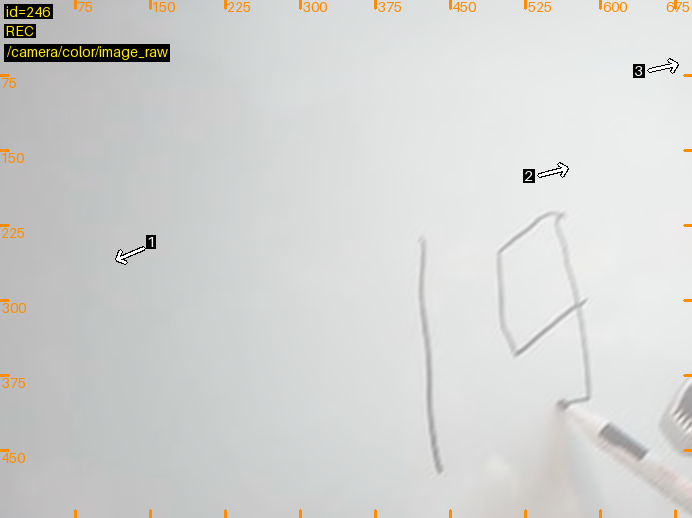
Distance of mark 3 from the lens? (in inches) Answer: 21.9 inches
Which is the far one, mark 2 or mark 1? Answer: mark 2
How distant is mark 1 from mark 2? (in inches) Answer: 9.6 inches
